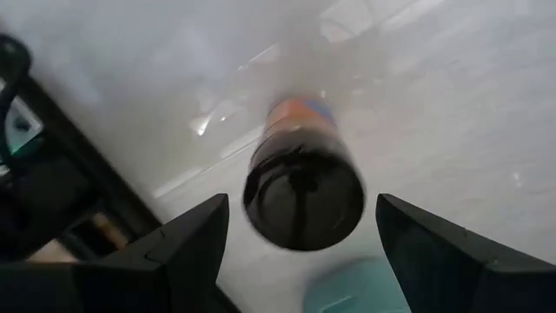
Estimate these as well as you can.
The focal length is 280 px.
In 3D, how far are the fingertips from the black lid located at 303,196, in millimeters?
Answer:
12
